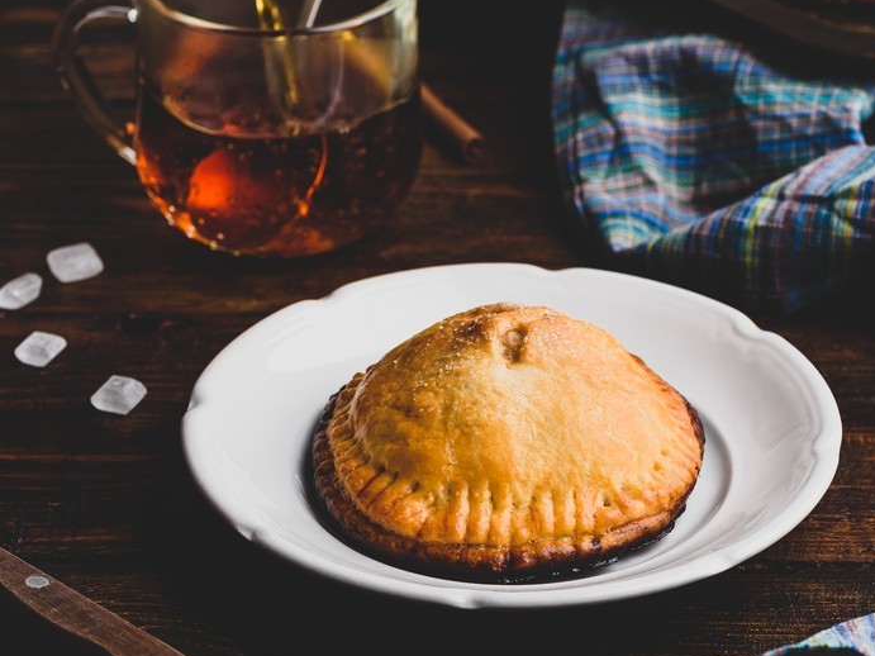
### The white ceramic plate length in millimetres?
177

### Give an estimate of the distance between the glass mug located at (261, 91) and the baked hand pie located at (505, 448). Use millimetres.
157

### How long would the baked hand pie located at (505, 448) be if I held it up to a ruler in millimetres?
102

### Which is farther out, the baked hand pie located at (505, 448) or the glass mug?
glass mug

